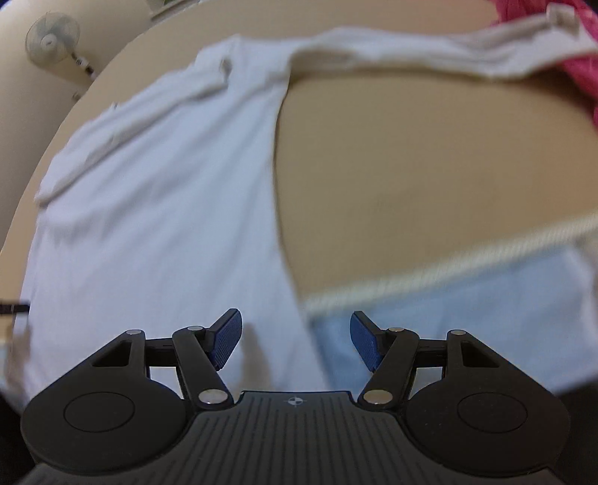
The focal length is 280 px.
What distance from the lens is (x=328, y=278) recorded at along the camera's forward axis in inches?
6.88

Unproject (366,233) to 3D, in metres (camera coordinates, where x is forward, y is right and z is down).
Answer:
(0.182, 0.044, -0.011)

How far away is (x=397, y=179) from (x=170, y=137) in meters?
0.253

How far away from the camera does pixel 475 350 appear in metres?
0.074

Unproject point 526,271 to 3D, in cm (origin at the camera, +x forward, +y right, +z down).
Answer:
(13.9, 14.8, 1.3)

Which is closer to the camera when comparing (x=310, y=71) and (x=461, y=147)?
(x=461, y=147)

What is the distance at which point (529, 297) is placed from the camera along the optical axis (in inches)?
5.21

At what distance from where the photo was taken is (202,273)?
0.635 feet

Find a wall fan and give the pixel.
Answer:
[53,38]

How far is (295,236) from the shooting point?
0.638 feet

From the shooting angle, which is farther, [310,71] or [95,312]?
[310,71]

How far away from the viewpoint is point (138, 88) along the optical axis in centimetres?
46.8

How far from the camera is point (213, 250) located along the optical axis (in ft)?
0.651

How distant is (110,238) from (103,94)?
68.6 centimetres

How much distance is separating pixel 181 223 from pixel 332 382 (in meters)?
0.167

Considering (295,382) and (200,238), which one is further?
(200,238)

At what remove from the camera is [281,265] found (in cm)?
18.4

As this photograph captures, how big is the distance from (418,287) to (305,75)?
0.881ft
